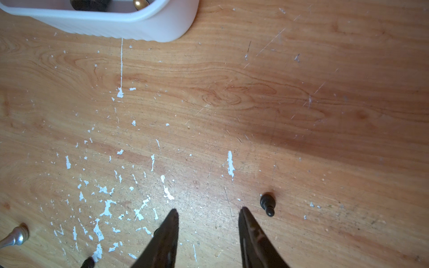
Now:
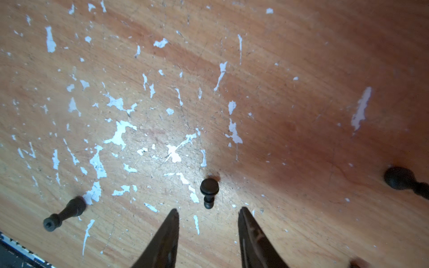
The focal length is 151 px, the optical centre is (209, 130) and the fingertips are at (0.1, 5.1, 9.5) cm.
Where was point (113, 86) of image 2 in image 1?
[100, 180]
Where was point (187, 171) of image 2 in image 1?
[148, 225]
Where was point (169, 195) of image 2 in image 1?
[141, 244]
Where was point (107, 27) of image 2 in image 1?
[93, 149]
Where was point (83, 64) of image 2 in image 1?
[84, 171]
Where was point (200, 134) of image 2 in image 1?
[150, 198]
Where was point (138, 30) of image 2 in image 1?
[108, 147]
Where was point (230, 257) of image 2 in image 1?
out of view
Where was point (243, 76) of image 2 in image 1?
[164, 159]
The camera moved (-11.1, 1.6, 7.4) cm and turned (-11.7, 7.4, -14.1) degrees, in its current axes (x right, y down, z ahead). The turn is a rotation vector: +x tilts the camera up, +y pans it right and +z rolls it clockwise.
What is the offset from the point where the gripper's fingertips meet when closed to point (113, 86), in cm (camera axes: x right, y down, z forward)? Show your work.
In image 1: (100, 180)
Lens distortion: small
Corrected for the turn = (100, 180) rotated by (11.7, -7.4, 14.1) degrees = (65, 119)
Disparity in x = 65 - 113 = -48 px
Pixels from centre = 65 - 209 = -144 px
Depth = (focal length * move right - pixels from centre * move ahead) / disparity = (151 * (-11.1) - (-144) * 7.4) / (-48) = (-1676.1 - (-1065.6)) / (-48) = -610.5 / (-48) = 12.7 cm
Right of the camera ≈ -8.1 cm
Down from the camera ≈ -3.4 cm
From the fingertips = (right, down, depth) - fingertips = (-8.1, -3.4, 12.7) - (0.1, 5.1, 9.5) = (-8.2, -8.5, 3.2) cm
Between the fingers? no
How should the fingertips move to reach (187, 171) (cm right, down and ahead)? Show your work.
In image 1: (148, 225)
Lens distortion: small
Corrected for the turn = (148, 225) rotated by (11.7, -7.4, 14.1) degrees = (113, 173)
Disparity in x = 113 - 187 = -74 px
Pixels from centre = 113 - 209 = -96 px
Depth = (focal length * move right - pixels from centre * move ahead) / disparity = (151 * (-11.1) - (-96) * 7.4) / (-74) = (-1676.1 - (-710.4)) / (-74) = -965.7 / (-74) = 13.1 cm
Right of the camera ≈ -1.9 cm
Down from the camera ≈ 3.3 cm
From the fingertips = (right, down, depth) - fingertips = (-1.9, 3.3, 13.1) - (0.1, 5.1, 9.5) = (-2.0, -1.8, 3.6) cm
Between the fingers? no
